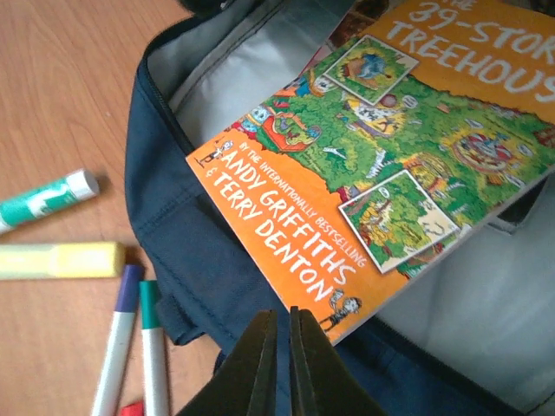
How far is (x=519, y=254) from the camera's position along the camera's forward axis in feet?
0.63

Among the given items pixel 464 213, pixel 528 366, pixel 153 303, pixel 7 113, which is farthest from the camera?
pixel 7 113

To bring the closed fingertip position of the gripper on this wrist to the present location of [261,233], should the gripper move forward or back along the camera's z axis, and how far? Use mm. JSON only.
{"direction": "forward", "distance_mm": 74}

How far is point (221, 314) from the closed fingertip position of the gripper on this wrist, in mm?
96

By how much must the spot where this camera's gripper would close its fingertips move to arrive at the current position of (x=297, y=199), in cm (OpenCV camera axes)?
(0.9, -3.8, 7.7)

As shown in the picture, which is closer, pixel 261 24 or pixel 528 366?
pixel 528 366

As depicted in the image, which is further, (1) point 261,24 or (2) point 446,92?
(1) point 261,24

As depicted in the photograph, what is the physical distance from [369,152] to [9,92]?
0.938 ft

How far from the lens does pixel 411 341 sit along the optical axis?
18.5 cm

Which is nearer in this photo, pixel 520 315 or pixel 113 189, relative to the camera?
pixel 520 315

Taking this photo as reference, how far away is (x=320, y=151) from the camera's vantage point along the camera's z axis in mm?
181

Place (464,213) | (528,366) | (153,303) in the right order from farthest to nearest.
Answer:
(153,303)
(528,366)
(464,213)

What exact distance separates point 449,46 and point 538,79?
0.05 m

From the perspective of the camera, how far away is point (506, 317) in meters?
0.18

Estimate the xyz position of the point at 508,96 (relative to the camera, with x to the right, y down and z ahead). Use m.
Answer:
(0.114, -0.055, 0.167)

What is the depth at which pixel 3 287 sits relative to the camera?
230 millimetres

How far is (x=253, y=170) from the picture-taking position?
0.18 metres

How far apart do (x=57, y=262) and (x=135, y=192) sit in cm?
7.2

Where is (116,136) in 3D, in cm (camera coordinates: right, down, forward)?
(-12.3, -5.4, 25.8)

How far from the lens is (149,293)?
0.22 metres

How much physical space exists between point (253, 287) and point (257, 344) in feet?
0.36

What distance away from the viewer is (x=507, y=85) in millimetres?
169

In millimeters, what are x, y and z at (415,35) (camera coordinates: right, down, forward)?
(81, -101, 198)

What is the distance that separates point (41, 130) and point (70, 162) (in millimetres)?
38

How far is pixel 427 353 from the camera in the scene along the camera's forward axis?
0.18 meters

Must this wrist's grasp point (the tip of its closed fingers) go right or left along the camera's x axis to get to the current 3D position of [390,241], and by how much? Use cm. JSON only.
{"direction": "right", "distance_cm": 5.0}

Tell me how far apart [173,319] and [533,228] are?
21.5 centimetres
